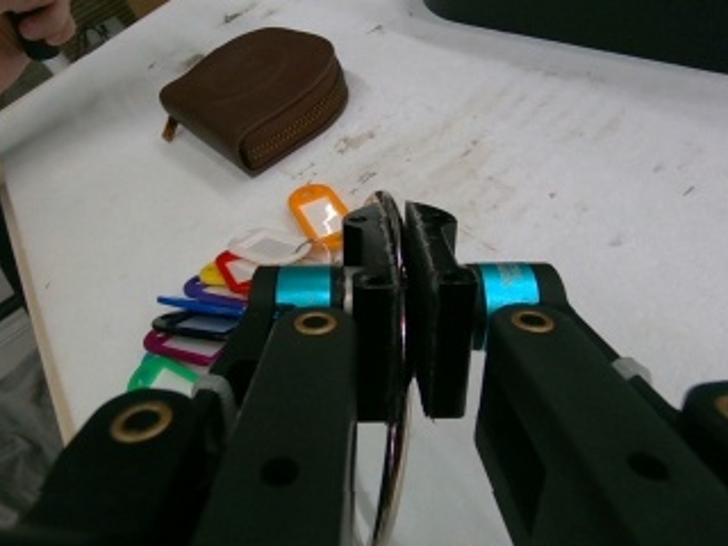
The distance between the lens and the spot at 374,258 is 10.0 cm.
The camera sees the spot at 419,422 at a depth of 15.1 cm.
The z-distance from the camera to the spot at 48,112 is 42.0 cm.
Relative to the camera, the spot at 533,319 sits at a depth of 7.9 cm.
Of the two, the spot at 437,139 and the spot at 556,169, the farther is the spot at 437,139.
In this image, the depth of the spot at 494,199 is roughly 19.8 cm.
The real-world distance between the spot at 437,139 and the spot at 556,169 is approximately 5.8 cm.
